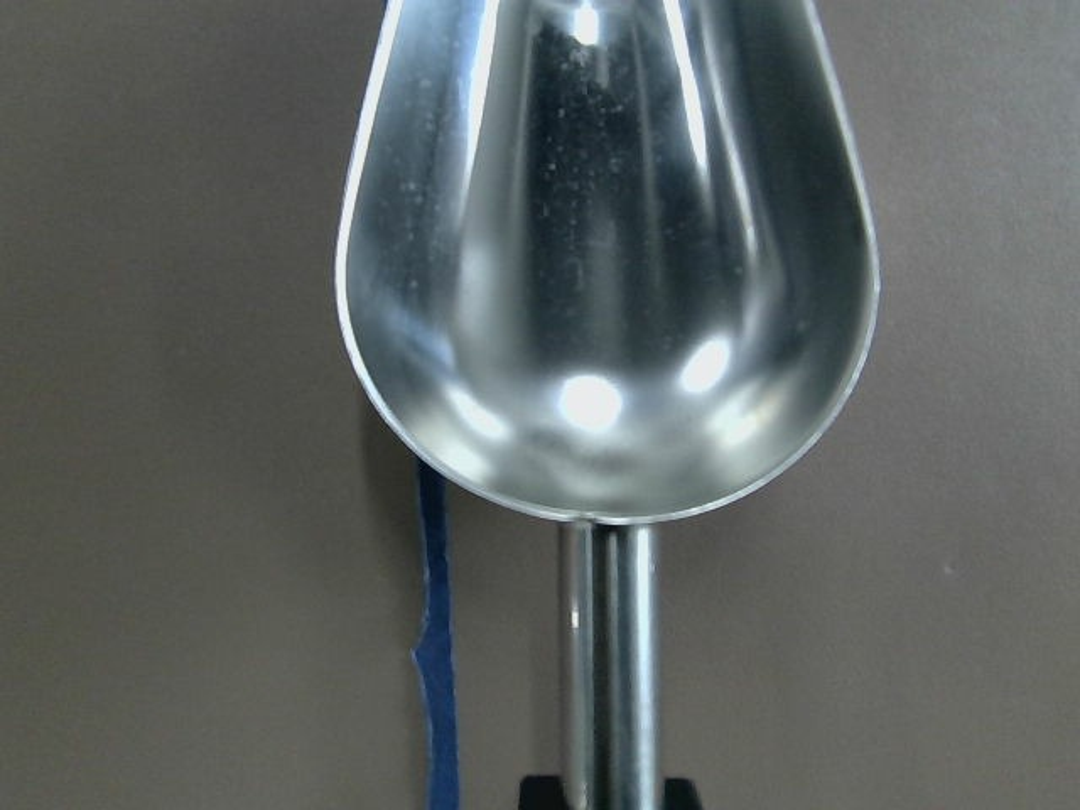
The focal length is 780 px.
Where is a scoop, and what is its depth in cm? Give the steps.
Position in the image: (610, 253)
Opposite edges: (375, 404), (841, 404)
Apparent span = 841 - 375 = 466 px
Physical span ≈ 8.2 cm
Depth = focal length * physical span / apparent span = 780 * 8.2 / 466 = 13.7 cm
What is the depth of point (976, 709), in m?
0.19
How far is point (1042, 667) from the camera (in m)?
0.19
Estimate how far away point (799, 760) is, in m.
0.19
